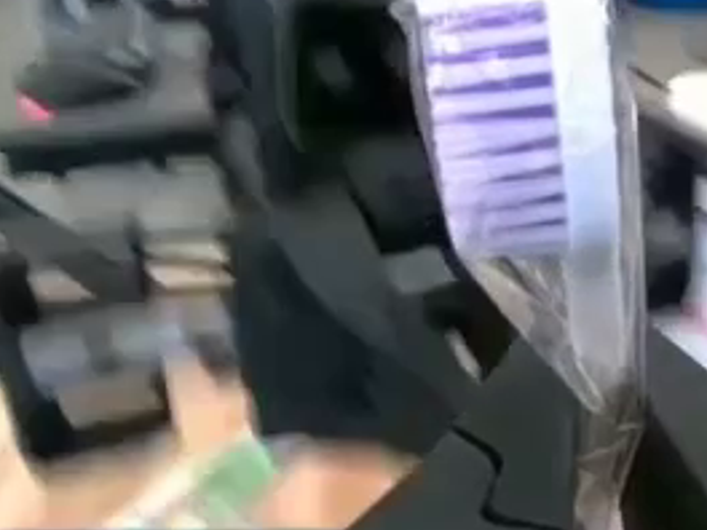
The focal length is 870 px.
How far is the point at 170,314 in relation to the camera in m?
0.216

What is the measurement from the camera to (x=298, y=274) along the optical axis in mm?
194

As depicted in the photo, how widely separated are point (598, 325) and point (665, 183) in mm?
179

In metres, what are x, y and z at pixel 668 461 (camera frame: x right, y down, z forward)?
(0.026, 0.016, 0.070)

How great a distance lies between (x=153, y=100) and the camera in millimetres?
1075

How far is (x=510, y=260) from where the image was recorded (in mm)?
83

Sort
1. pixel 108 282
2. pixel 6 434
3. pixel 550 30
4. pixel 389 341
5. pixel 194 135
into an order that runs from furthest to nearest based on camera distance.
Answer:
pixel 194 135 → pixel 6 434 → pixel 108 282 → pixel 389 341 → pixel 550 30

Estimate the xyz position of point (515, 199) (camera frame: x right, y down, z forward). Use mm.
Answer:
(15, -6, 80)

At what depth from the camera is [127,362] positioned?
0.704 feet

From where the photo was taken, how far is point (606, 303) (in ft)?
0.268

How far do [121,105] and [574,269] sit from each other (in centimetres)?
103.8

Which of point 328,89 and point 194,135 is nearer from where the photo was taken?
point 328,89

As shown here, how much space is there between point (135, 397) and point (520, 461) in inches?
6.84

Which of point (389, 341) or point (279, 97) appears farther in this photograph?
point (279, 97)

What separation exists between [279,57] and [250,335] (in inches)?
2.73

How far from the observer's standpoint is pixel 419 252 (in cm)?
22.2

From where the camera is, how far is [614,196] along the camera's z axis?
0.253 ft
